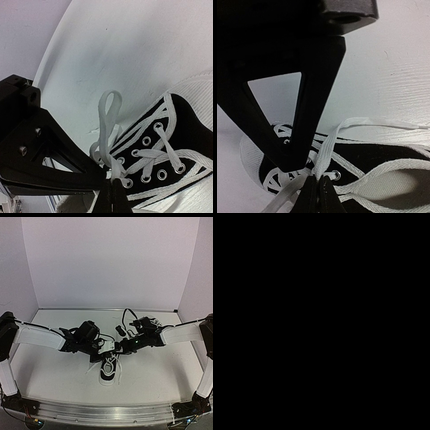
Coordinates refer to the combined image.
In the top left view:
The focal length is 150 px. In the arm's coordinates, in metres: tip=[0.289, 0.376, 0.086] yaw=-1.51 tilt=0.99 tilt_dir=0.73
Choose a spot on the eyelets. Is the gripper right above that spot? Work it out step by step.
Eyelets: at (146, 178)
Going straight down, the gripper lands at: (141, 175)
Offset right in the image ≈ 0.004 m
Offset up in the image ≈ -0.002 m
Image right, in the arm's axes = (cos(yaw), sin(yaw)) = (cos(-1.51), sin(-1.51)) = (0.061, -0.998)
Image up, in the arm's axes = (-sin(yaw), cos(yaw)) = (0.998, 0.061)
Move = offset right × image right + offset up × image up = 0.004 × (0.061, -0.998) + (-0.002) × (0.998, 0.061) = (-0.002, -0.004) m
New position = tip + move = (0.289, 0.376) + (-0.002, -0.004) = (0.287, 0.372) m
Distance to move = √((-0.002)² + (-0.004)²) = 0.004 m
Lined up (within 0.02 m)? 0.004 < 0.02, so yes
